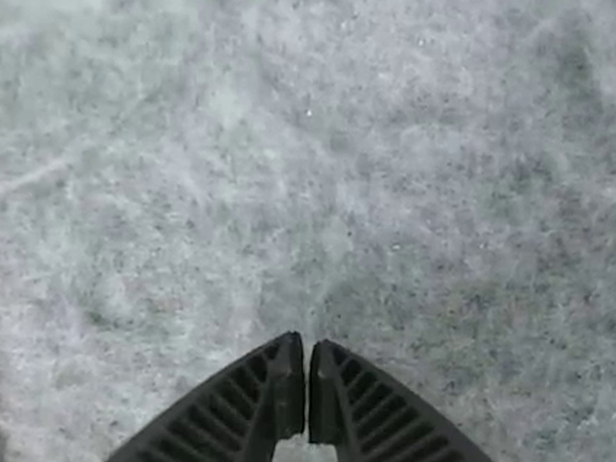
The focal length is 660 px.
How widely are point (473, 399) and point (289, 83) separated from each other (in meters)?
0.08

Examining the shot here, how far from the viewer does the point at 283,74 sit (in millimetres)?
145

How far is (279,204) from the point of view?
0.474ft

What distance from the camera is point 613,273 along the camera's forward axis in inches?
5.79

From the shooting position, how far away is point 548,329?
146 mm

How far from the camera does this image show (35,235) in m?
0.14

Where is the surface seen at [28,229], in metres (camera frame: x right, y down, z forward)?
(-0.059, 0.000, 0.142)

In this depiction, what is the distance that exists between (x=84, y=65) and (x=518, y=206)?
0.325ft

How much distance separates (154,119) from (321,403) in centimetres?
7.1

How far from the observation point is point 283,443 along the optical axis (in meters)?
0.14

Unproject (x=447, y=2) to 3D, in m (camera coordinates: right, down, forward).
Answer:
(0.031, -0.051, 0.147)

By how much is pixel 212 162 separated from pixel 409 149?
43mm

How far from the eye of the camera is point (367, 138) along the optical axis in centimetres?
14.6

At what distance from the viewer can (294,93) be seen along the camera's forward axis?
14.5 cm

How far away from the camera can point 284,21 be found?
0.15 metres

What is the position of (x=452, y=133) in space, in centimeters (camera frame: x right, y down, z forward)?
(3.2, -2.2, 14.6)

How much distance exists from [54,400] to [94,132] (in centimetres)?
5.7

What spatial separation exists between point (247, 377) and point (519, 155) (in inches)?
3.08
